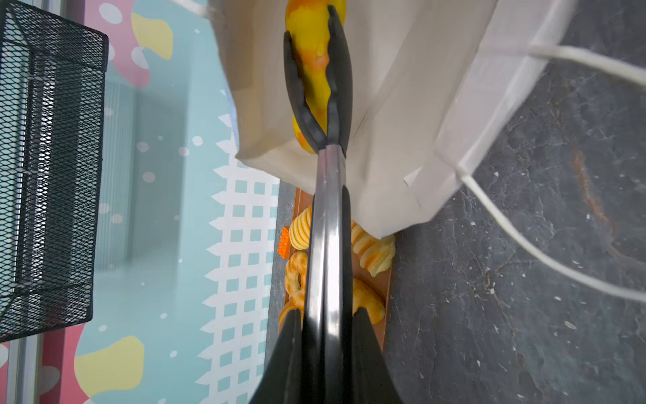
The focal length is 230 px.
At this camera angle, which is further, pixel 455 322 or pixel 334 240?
pixel 455 322

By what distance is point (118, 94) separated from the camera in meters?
0.44

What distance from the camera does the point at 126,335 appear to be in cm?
46.7

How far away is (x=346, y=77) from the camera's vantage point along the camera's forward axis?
12.1cm

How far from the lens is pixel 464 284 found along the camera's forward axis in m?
0.25

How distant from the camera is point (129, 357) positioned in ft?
1.55

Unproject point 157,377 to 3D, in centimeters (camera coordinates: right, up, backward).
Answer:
(-38.0, -37.8, -50.2)

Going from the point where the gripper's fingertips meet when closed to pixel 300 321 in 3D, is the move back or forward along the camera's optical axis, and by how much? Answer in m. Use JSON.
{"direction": "back", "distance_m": 0.019}

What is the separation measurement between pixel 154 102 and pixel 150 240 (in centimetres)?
27.1

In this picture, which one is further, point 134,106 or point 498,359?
point 134,106

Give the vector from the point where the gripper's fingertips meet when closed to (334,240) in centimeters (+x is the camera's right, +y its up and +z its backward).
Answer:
(0.3, 3.4, 0.5)

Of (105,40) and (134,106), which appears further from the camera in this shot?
(134,106)

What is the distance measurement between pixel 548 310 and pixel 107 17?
0.76 meters

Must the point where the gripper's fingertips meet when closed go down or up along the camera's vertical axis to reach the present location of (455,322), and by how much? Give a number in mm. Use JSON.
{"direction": "down", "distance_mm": 82}

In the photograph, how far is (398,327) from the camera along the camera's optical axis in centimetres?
30.6

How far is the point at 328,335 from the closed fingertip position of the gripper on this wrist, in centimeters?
2.0

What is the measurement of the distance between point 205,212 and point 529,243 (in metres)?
0.58

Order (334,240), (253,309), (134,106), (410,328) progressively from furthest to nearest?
(253,309) > (134,106) > (410,328) > (334,240)

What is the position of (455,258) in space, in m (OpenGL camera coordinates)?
(0.145, -0.068, -0.257)

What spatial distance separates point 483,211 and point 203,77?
59.9cm

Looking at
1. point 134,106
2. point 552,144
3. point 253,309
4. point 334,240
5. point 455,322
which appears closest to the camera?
point 334,240

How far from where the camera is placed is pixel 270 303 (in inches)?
23.58

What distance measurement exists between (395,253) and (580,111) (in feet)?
0.69

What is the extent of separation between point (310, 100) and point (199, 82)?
0.51 meters

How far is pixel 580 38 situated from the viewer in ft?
0.63

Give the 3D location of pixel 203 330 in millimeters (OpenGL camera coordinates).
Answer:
(-305, -311, -553)

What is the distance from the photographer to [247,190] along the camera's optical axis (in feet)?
1.97
